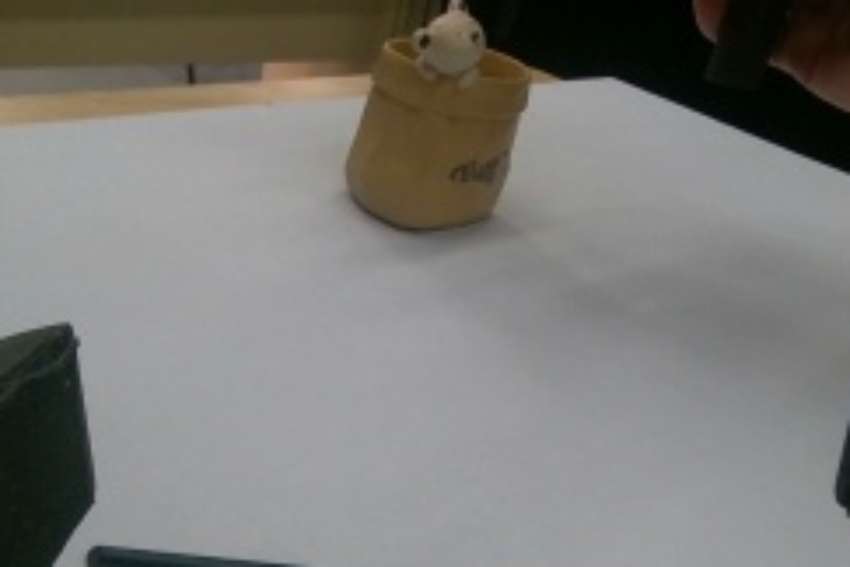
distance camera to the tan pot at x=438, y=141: 35.4 centimeters.
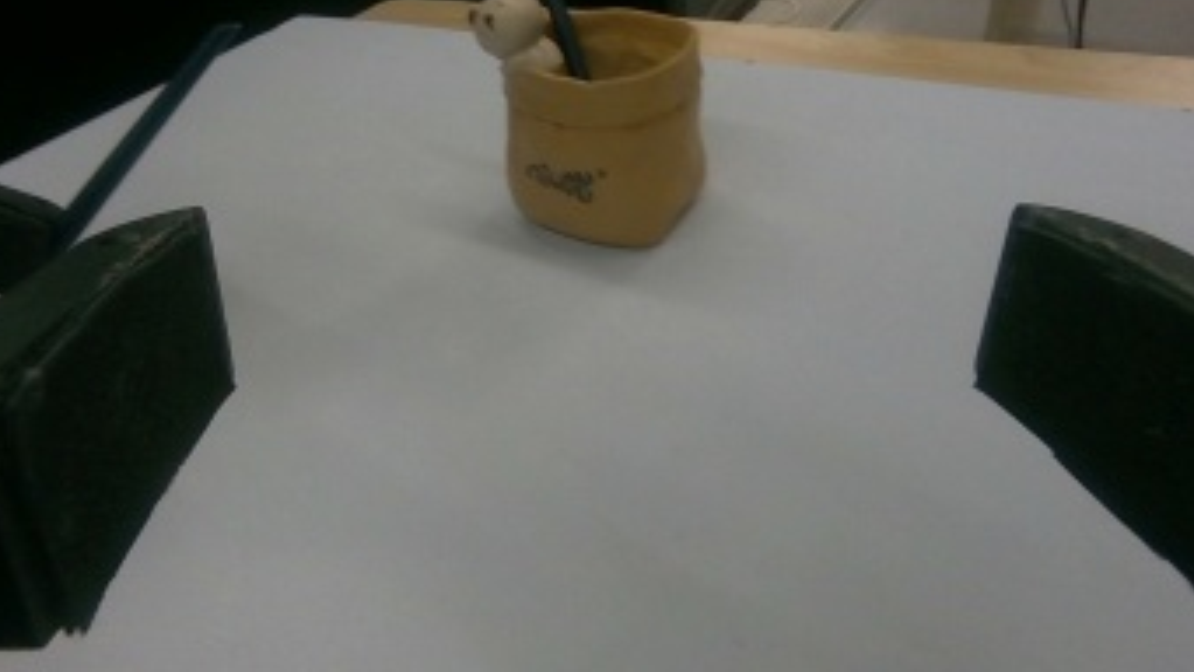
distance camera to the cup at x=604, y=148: 28.6 centimeters.
